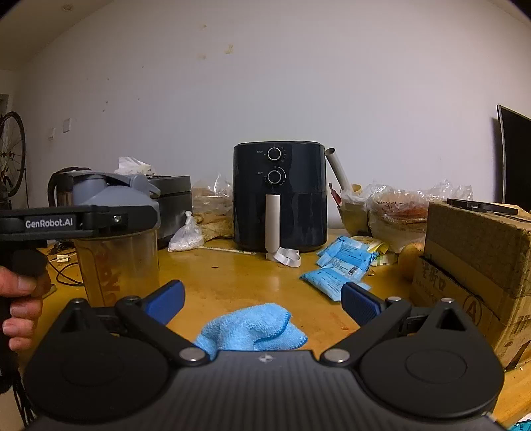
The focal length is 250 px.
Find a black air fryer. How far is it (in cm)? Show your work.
Location: (288, 169)
Endpoints: (280, 141), (280, 246)
Apparent span = 246 - 141 = 105 px
Physical span ≈ 26.2 cm
Distance from the camera = focal length · physical span / apparent span = 250 · 26.2 / 105 = 62.4 cm
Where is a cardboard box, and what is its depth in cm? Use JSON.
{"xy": [434, 283], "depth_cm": 28.2}
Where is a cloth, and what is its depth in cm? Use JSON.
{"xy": [259, 328], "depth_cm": 20.9}
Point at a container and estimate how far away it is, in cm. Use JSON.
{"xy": [118, 267], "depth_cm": 17.7}
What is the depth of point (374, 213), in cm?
55.9
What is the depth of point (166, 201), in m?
0.67
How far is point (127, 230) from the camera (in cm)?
16.8
